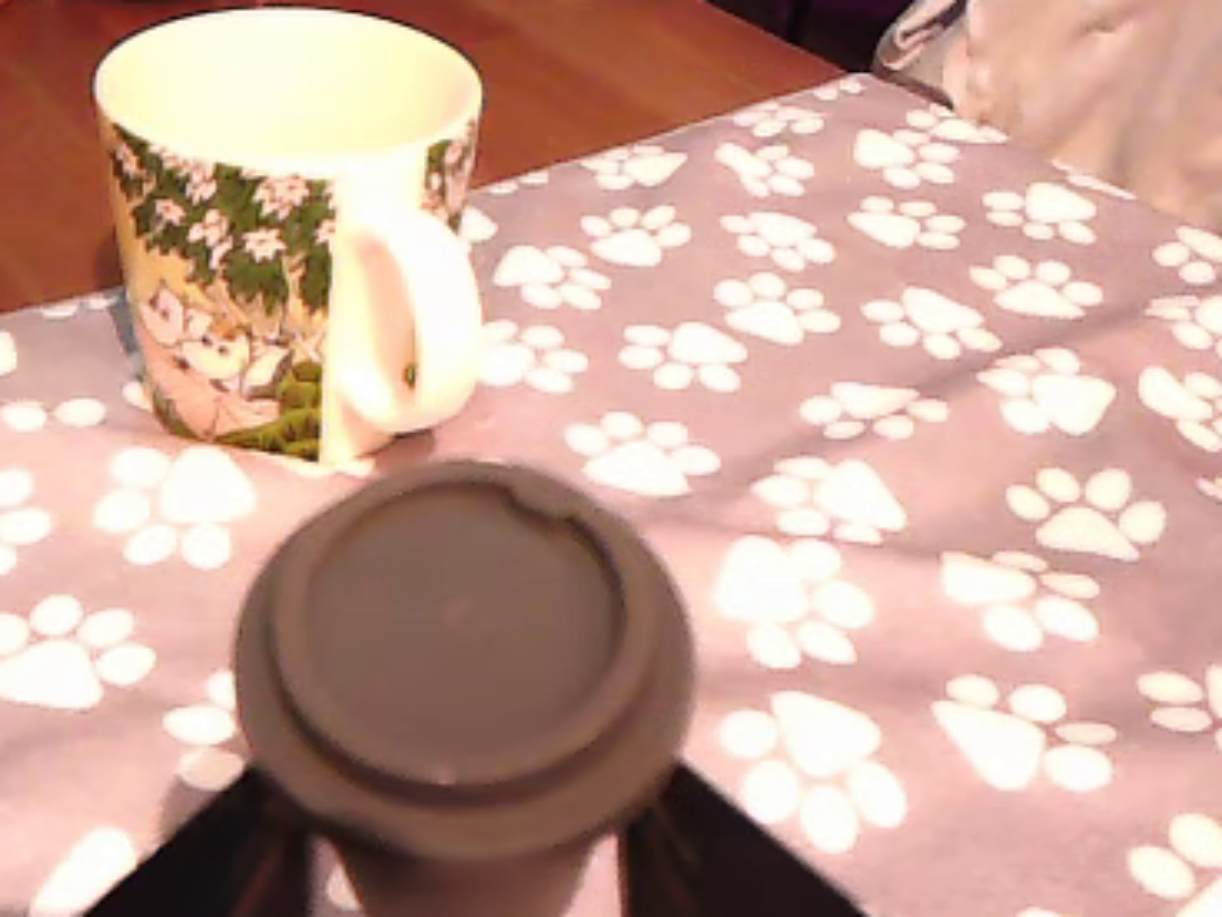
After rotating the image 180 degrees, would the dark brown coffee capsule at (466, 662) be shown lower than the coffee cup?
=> No
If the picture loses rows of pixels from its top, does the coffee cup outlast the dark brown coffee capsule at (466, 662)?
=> No
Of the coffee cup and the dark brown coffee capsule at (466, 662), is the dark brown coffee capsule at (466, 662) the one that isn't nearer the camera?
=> No
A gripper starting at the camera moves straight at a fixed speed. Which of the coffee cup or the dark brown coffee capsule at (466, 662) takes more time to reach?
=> The coffee cup
